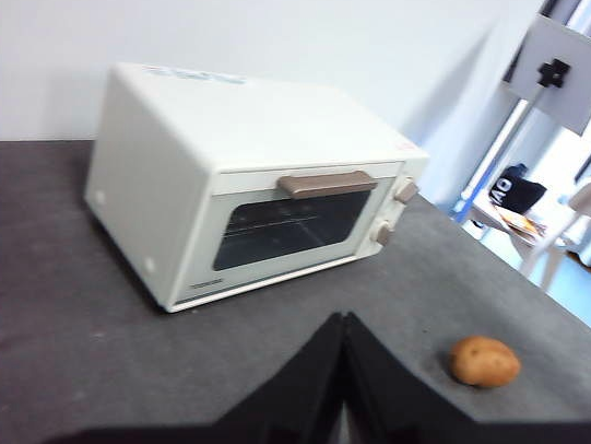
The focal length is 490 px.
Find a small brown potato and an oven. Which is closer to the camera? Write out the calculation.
Small brown potato: pixel (486, 361), depth: about 62.0 cm
Oven: pixel (252, 189), depth: about 47.3 cm
Comparison: 47.3 < 62.0
Closer: oven
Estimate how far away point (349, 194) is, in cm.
60.6
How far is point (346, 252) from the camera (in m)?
0.708
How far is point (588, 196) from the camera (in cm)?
177.7
